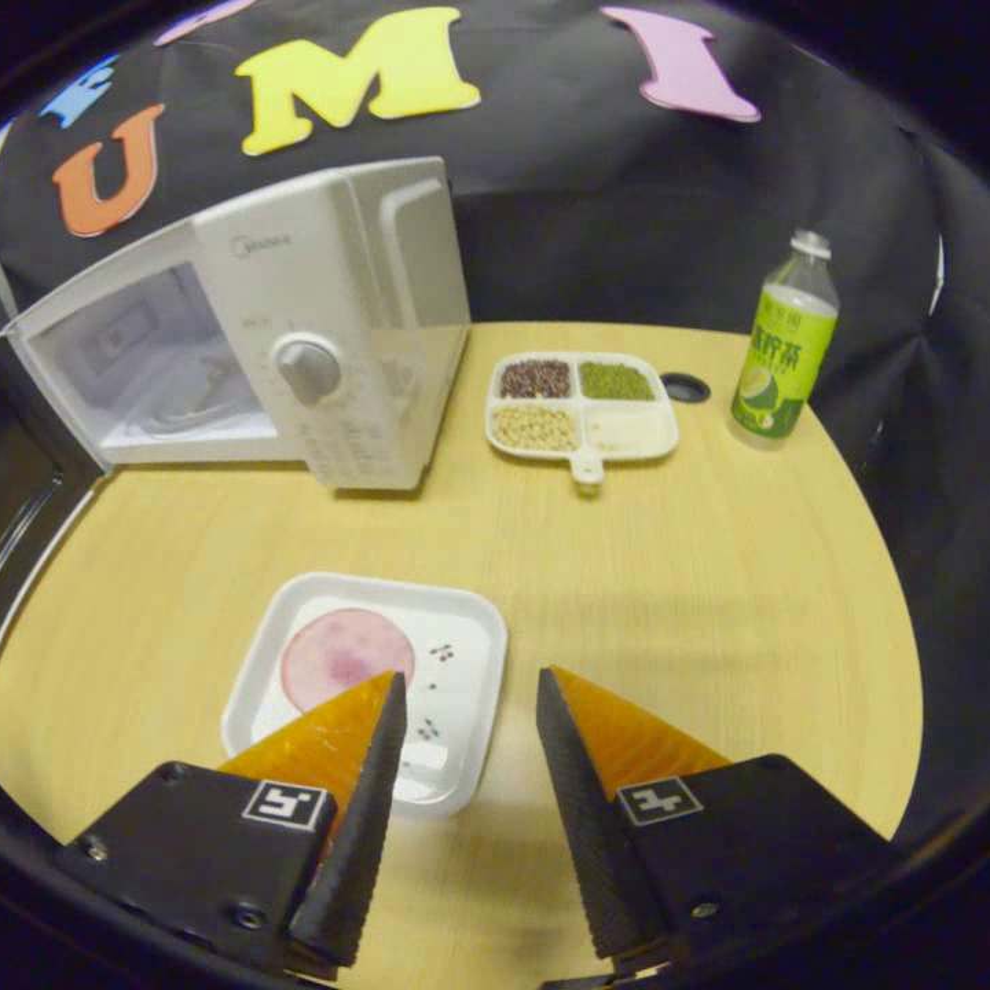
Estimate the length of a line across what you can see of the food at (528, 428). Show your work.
Physical size ≈ 6.6 cm
Endpoints: (492, 428), (574, 428)
Size in the image = 574 - 492 = 82 px
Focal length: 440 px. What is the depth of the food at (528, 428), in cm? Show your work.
Distance = focal length · physical size / size in the image = 440 · 6.6 / 82 = 35.4 cm
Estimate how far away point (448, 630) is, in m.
0.250
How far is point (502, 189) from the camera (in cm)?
43.8
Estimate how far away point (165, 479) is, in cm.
40.2
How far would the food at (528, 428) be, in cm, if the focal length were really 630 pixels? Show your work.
Distance = focal length · physical size / size in the image = 630 · 6.6 / 82 = 50.7 cm
